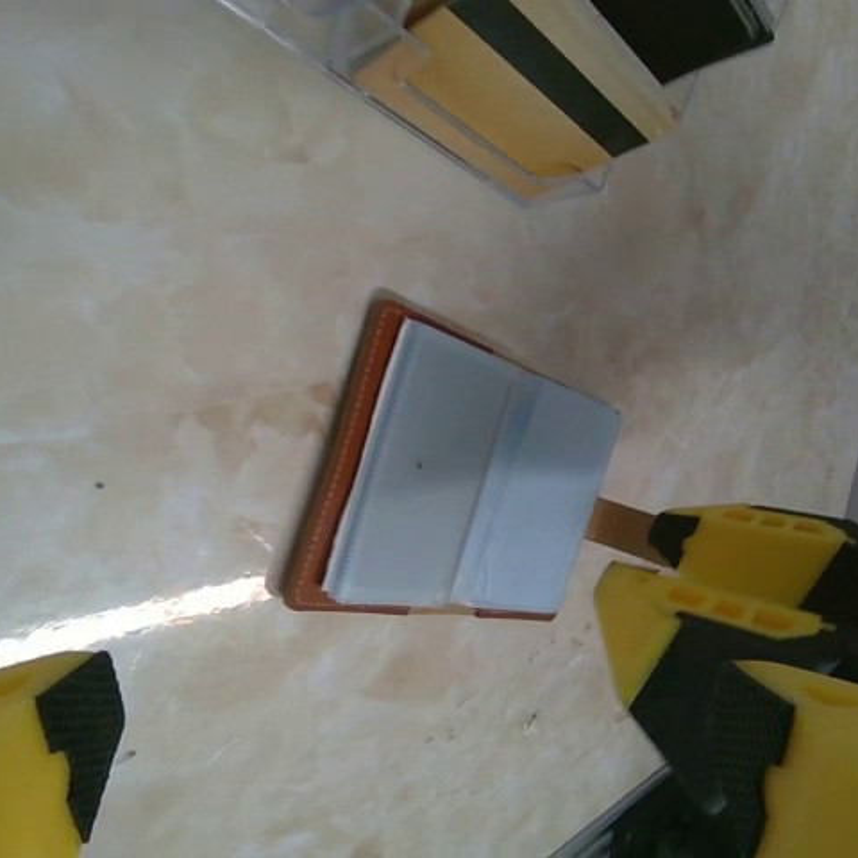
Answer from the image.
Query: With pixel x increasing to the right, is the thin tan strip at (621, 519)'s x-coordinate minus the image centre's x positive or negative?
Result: positive
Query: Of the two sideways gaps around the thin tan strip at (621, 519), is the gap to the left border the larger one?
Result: yes
